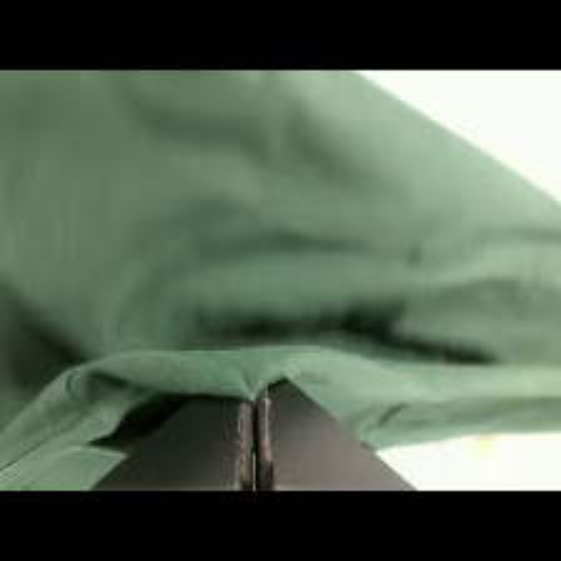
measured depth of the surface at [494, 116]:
36 centimeters
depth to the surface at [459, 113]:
34 centimeters
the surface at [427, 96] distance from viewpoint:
32 centimeters
